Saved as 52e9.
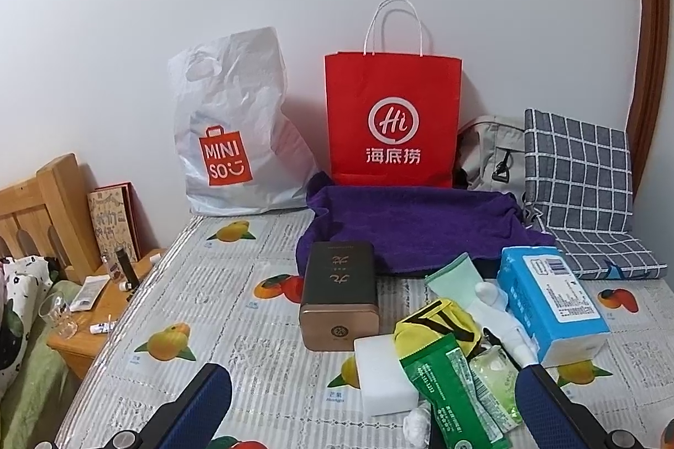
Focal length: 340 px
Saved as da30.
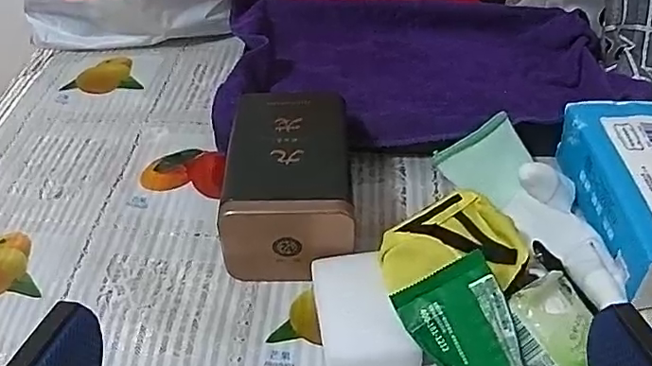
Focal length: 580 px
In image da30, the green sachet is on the right.
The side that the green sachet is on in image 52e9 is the right.
